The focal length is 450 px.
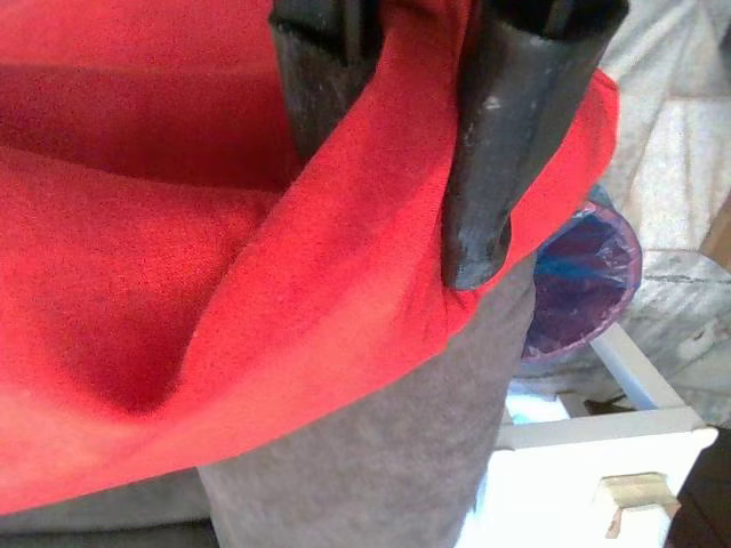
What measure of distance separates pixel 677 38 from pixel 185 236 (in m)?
0.889

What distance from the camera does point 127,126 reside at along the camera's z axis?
0.293 ft

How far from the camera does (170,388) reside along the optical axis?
6.1 cm

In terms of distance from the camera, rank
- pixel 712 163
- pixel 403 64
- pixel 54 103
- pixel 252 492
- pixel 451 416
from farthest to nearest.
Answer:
pixel 712 163 > pixel 252 492 > pixel 451 416 > pixel 54 103 > pixel 403 64

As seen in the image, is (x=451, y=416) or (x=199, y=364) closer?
(x=199, y=364)

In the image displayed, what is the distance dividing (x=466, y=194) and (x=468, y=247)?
1.3 centimetres

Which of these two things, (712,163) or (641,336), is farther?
(641,336)

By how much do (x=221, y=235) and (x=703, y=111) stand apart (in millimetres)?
954

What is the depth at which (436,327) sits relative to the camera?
9.7 centimetres

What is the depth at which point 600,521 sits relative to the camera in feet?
2.421

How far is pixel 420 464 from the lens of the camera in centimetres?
31.1

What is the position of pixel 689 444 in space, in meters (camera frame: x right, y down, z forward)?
(0.499, 0.258, 0.688)

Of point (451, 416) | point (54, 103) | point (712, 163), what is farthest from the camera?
point (712, 163)

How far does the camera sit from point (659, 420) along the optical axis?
69.4cm

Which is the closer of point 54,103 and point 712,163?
point 54,103

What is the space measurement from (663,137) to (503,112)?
3.000ft

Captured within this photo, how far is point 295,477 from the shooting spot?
32.3cm

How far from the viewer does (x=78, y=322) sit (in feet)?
0.200

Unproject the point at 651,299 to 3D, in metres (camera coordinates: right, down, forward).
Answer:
(0.621, 0.047, 0.972)

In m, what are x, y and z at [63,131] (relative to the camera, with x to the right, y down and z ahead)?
(-0.060, -0.029, 0.089)

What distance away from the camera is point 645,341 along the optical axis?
103.8 centimetres

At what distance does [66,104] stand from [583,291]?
699mm

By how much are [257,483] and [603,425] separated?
57.6cm
